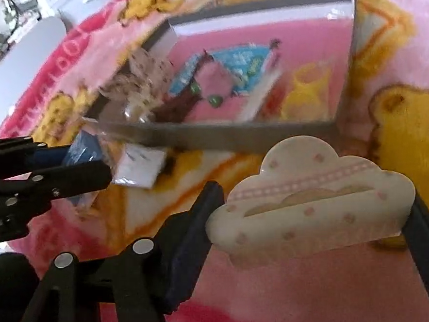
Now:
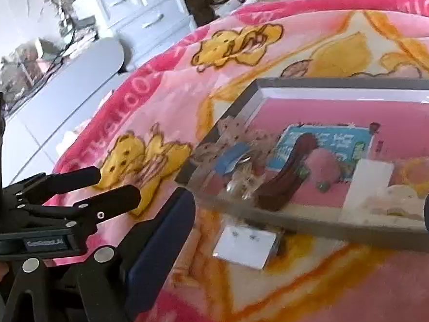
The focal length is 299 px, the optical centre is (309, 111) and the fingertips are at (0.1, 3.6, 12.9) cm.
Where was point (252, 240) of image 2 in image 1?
[144, 161]
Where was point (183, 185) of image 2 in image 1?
[92, 120]
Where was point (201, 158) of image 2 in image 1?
[109, 89]
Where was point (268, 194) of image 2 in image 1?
[161, 112]
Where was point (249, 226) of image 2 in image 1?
[144, 147]
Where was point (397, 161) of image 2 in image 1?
[292, 69]
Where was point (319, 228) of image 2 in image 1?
[204, 136]
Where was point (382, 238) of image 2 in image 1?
[264, 140]
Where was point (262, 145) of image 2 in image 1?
[166, 74]
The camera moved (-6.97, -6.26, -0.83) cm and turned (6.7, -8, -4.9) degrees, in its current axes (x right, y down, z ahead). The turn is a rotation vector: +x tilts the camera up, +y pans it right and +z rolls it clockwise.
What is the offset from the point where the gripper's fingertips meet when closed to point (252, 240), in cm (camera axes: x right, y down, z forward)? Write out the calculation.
Match in image 1: (144, 161)
Lens distortion: too large to triangulate
Estimated depth ~ 27.3 cm
Right of the camera ~ -5.7 cm
Down from the camera ~ 12.8 cm
From the fingertips = (right, down, depth) - fingertips = (-5.7, 12.8, 27.3) - (0.1, 3.6, 12.9) = (-5.8, 9.2, 14.4) cm
Between the fingers? no
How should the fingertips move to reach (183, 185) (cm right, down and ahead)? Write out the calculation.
Match in image 1: (92, 120)
Lens distortion: too large to triangulate
Estimated depth ~ 33.2 cm
Right of the camera ~ -15.3 cm
Down from the camera ~ 9.0 cm
From the fingertips = (right, down, depth) - fingertips = (-15.3, 9.0, 33.2) - (0.1, 3.6, 12.9) = (-15.4, 5.4, 20.3) cm
Between the fingers? no
